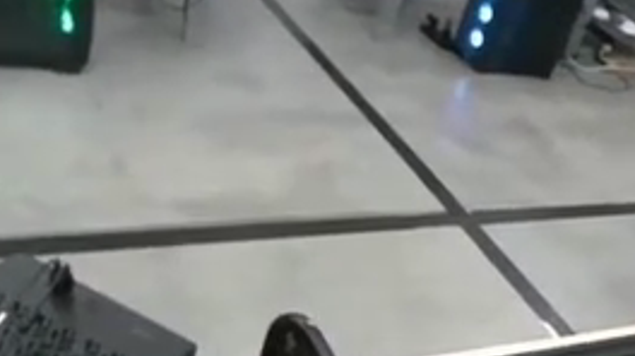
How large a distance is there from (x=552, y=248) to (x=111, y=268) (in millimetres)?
1196

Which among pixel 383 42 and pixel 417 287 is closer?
pixel 417 287

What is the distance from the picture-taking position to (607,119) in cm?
320.2

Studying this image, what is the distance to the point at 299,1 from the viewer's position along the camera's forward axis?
3517 mm

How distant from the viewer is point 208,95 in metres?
2.57

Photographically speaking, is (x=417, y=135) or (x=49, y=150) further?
(x=417, y=135)

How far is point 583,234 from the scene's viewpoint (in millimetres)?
2314

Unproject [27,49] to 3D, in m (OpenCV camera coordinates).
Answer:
(-0.808, -0.356, 2.467)

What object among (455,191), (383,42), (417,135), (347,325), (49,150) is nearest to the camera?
(347,325)

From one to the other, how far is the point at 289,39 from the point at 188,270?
1517 millimetres

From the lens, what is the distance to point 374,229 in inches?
82.93

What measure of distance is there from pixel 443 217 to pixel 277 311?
68.5 centimetres

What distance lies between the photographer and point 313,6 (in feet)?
11.48

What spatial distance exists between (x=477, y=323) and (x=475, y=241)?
14.67 inches

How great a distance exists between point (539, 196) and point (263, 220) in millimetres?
958

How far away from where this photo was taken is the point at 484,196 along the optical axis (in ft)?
7.84

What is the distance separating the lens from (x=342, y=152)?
2.44 metres

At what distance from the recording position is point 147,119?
237.5 cm

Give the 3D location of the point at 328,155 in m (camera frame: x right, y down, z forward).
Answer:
(0.042, -0.065, 2.416)

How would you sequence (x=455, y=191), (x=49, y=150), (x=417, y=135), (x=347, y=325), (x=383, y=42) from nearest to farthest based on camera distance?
(x=347, y=325)
(x=49, y=150)
(x=455, y=191)
(x=417, y=135)
(x=383, y=42)

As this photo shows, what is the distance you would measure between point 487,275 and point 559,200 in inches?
23.09

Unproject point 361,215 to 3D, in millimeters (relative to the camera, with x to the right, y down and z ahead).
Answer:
(127, 104, 2155)
